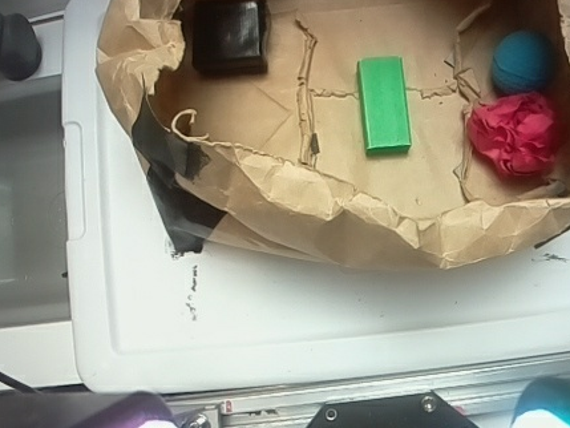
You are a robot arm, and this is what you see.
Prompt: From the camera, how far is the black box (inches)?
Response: 11.1

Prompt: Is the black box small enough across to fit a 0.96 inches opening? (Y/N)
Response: N

